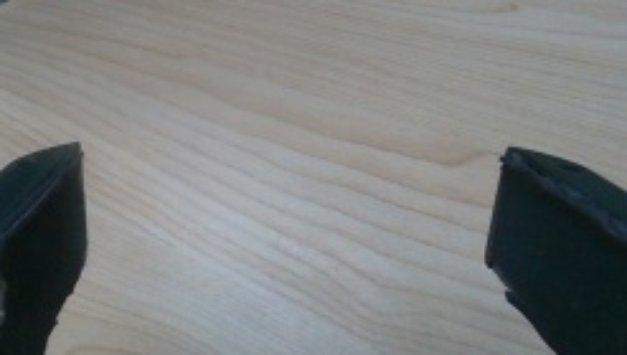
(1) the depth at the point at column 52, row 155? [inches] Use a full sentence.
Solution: The depth of the point at column 52, row 155 is 3.3 in.
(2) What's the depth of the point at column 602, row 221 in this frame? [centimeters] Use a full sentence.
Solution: Along the camera's viewing axis, the point at column 602, row 221 is 7.7 cm out.
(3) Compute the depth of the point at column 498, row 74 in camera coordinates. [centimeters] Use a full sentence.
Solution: The range from the camera to the point at column 498, row 74 is 22.9 cm.
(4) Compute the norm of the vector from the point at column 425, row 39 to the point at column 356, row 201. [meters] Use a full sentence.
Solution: The vector from the point at column 425, row 39 to the point at column 356, row 201 has a length of 0.098 m.
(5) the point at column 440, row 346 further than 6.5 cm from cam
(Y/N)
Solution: Y
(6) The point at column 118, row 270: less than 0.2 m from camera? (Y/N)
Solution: Y
